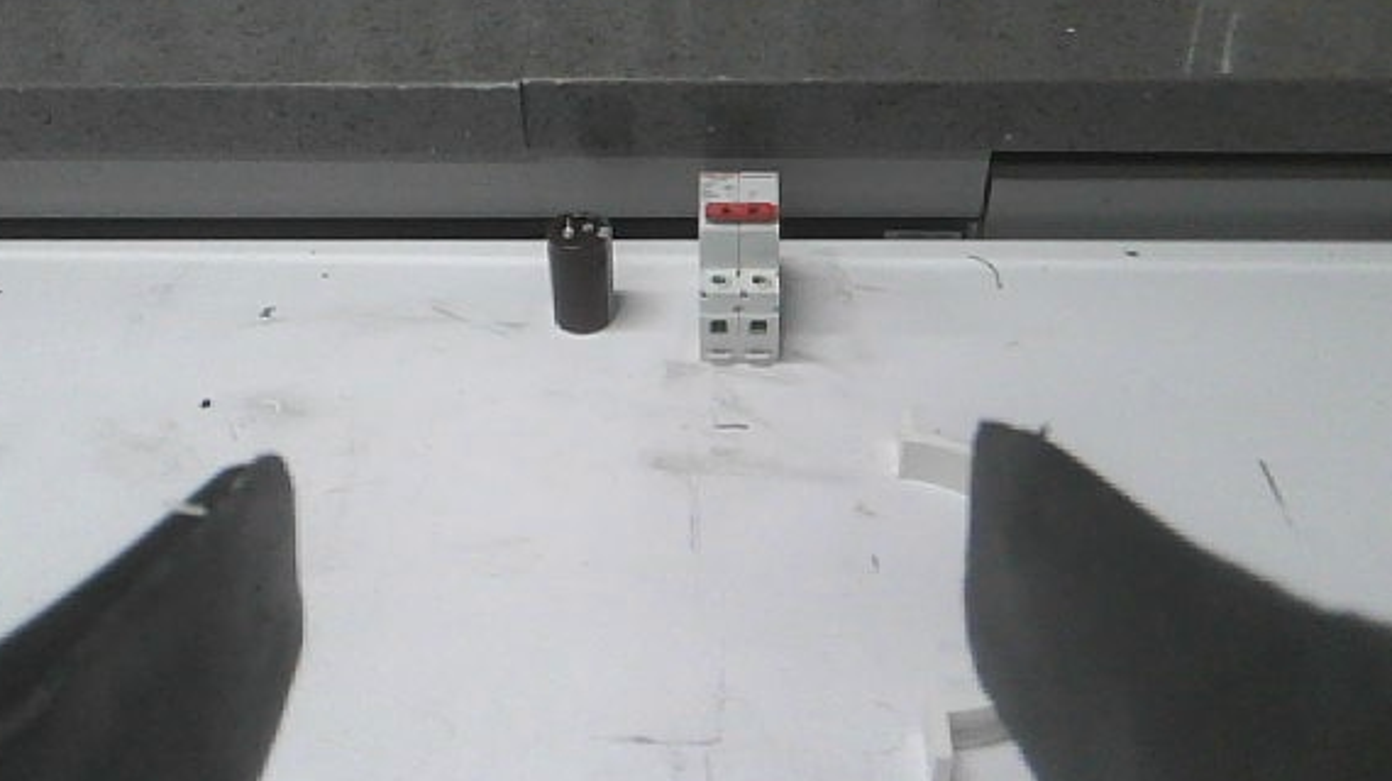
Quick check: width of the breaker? It's about 33 millimeters across.
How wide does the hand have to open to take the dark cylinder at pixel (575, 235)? The dark cylinder at pixel (575, 235): about 28 millimeters.
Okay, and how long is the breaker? I'd say 83 millimeters.
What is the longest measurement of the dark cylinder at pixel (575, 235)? About 58 millimeters.
